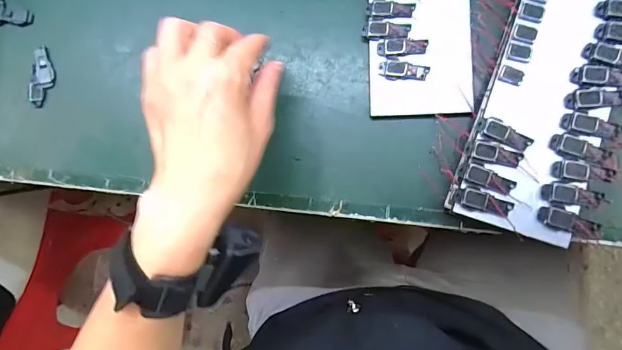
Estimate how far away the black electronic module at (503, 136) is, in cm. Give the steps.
Endpoints: (483, 122), (531, 144)
True size ≈ 3.8 cm
Size in pixels = √((531 − 483)² + (144 − 122)²) = 53 px
Focal length ≈ 390 px
Depth = focal length × true size / size in pixels = 390 × 3.8 / 53 = 28.0 cm
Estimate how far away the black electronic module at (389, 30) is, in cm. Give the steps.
Endpoints: (362, 30), (410, 30)
True size ≈ 3.9 cm
Size in pixels = 410 − 362 = 48 px
Depth = focal length × true size / size in pixels = 390 × 3.9 / 48 = 31.7 cm
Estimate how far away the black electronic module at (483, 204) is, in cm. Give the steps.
Endpoints: (461, 193), (512, 209)
True size ≈ 3.8 cm
Size in pixels = √((512 − 461)² + (209 − 193)²) = 53 px
Depth = focal length × true size / size in pixels = 390 × 3.8 / 53 = 28.0 cm
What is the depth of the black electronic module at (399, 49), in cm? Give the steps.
Endpoints: (376, 49), (428, 45)
True size ≈ 4.2 cm
Size in pixels = √((428 − 376)² + (49 − 45)²) = 52 px
Depth = focal length × true size / size in pixels = 390 × 4.2 / 52 = 31.5 cm
